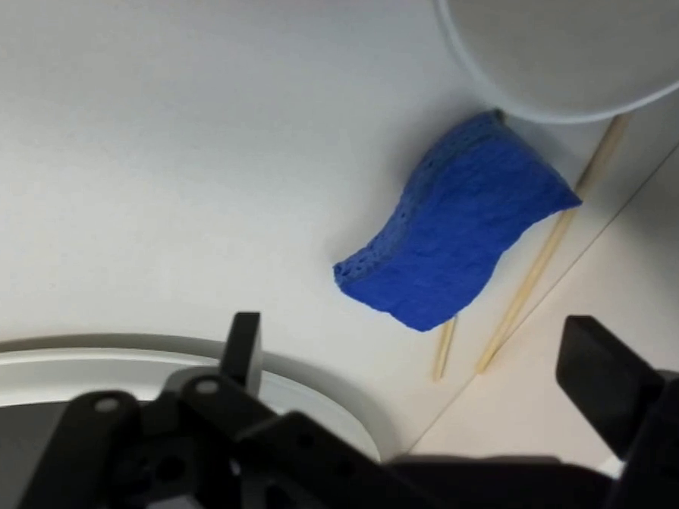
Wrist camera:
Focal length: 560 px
Operator: How long is the blue sponge at (x=485, y=188), measured along its longest visible side in millimetres? Digits only.
Robot: 111
